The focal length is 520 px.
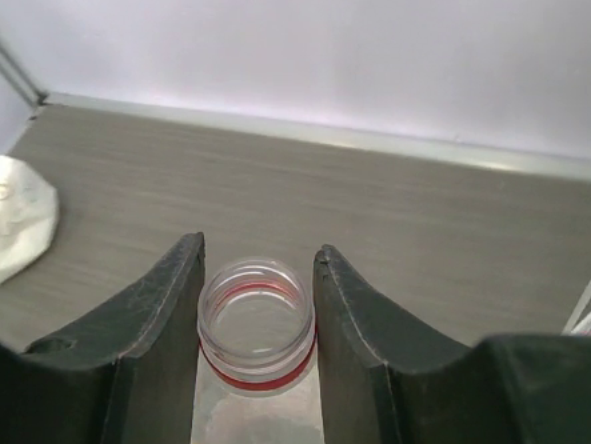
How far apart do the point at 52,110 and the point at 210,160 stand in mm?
313

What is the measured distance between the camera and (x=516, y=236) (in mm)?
494

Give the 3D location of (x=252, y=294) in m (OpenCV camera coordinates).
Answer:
(-0.011, 0.019, 0.140)

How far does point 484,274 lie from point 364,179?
0.520ft

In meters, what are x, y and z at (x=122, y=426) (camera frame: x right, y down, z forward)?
(-0.021, 0.025, 0.065)

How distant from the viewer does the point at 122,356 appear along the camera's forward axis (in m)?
0.07

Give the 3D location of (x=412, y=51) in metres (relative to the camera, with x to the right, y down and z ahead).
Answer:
(0.112, -0.164, 0.498)

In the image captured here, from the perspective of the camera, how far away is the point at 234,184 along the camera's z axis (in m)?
0.61

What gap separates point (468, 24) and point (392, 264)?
8.94 inches

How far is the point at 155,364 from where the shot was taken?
0.269 feet

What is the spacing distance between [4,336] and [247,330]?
0.54m

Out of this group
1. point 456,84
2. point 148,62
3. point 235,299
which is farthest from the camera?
point 148,62

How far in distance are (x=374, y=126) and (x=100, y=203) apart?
34.8cm

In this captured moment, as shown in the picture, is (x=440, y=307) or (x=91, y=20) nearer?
(x=440, y=307)

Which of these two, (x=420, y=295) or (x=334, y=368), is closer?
(x=334, y=368)

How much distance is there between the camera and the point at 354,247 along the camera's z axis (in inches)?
20.74

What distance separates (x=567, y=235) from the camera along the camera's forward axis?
0.48 m

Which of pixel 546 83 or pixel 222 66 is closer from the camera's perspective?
pixel 546 83

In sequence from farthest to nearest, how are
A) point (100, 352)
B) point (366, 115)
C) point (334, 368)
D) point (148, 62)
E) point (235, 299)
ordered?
point (148, 62)
point (366, 115)
point (235, 299)
point (334, 368)
point (100, 352)

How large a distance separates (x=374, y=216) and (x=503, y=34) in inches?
8.14

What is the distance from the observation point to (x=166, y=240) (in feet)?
1.92

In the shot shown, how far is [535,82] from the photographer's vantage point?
47.9 centimetres

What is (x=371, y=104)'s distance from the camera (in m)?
0.58
